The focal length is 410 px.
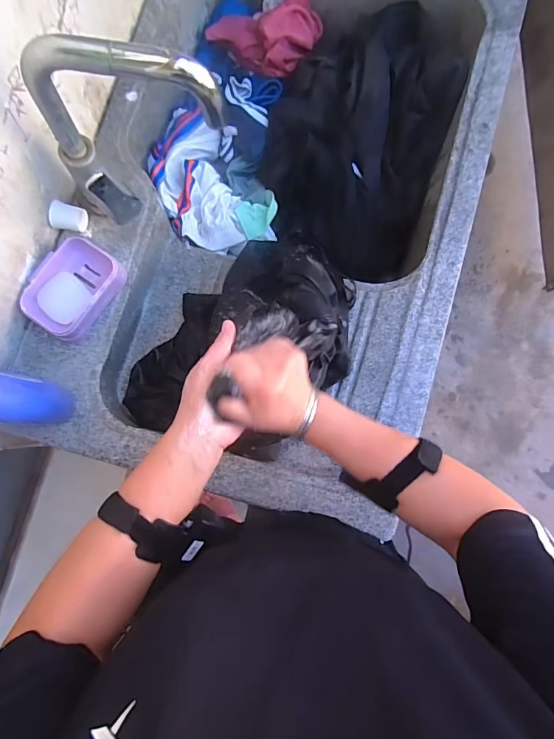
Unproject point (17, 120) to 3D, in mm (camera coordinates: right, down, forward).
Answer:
(-279, -267, 456)

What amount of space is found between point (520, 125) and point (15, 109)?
1.527 m

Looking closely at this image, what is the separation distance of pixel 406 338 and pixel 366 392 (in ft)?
0.313

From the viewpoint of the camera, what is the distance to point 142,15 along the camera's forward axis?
2.024ft

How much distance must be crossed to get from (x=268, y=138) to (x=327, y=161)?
110mm

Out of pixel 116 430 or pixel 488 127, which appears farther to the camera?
pixel 488 127

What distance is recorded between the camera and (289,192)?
27.53 inches

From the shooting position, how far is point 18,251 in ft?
1.693

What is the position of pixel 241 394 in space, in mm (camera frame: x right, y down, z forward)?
(-32, 23, 377)

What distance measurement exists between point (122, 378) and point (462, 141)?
61.5 cm

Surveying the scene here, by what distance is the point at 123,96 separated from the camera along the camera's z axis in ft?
1.961

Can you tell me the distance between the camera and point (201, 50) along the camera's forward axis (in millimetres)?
765

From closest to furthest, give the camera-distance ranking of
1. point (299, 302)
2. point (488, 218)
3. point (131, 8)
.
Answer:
point (299, 302) < point (131, 8) < point (488, 218)

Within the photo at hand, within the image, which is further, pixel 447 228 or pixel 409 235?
pixel 409 235

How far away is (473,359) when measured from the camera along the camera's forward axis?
1382 millimetres

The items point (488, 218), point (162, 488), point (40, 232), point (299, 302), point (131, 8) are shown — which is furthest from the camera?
point (488, 218)

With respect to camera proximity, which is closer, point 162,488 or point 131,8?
point 162,488

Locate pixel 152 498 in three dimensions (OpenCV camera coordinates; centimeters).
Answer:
(-10.7, 11.1, 35.2)

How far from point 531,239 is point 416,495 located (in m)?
1.370

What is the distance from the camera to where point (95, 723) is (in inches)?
8.37

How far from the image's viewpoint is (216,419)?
0.382m

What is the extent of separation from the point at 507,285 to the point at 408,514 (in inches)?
51.82

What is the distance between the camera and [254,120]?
0.682 meters
